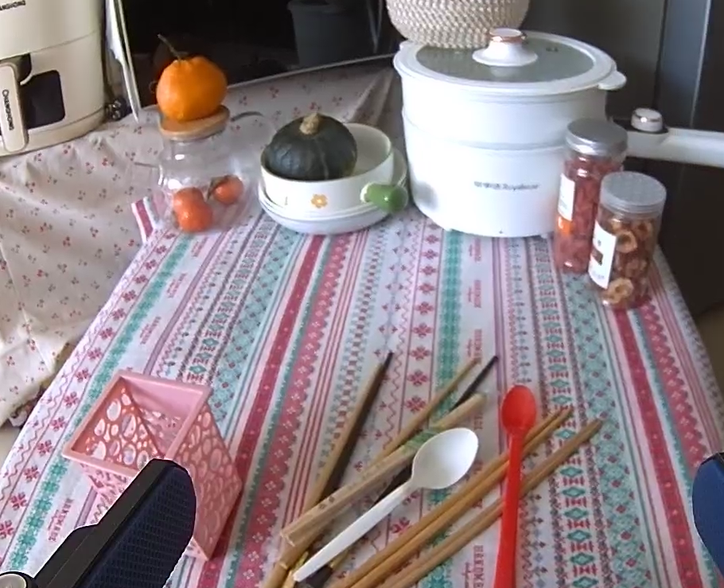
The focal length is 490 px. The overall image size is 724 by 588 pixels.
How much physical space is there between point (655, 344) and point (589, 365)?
2.78 inches

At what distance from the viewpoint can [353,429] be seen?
0.444m

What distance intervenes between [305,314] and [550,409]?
0.245 meters

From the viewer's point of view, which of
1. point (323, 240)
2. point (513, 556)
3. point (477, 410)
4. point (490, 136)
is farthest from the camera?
point (323, 240)

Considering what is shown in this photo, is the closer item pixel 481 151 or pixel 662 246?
pixel 481 151

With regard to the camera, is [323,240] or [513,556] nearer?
[513,556]

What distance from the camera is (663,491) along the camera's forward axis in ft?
1.174

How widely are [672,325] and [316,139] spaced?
0.417 m

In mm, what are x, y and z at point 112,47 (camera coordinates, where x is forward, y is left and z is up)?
(748, 373, 349)

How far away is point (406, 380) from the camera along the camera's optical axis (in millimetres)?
485

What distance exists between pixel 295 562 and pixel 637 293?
0.387 meters

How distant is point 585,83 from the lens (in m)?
0.510

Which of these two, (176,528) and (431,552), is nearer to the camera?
(176,528)

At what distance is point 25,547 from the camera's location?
1.218ft

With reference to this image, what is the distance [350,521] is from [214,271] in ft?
1.107

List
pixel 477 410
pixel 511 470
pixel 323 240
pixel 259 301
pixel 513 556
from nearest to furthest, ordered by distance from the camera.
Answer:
pixel 513 556, pixel 511 470, pixel 477 410, pixel 259 301, pixel 323 240

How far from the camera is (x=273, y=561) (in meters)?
0.362

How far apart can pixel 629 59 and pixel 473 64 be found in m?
0.294

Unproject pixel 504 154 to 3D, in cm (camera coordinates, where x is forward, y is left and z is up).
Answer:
(54.8, -13.6, 13.5)

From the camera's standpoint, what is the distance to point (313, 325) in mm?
548

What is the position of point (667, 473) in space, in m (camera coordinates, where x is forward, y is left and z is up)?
(0.369, -0.215, -0.132)

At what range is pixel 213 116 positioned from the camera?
650mm

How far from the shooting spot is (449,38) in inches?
23.43
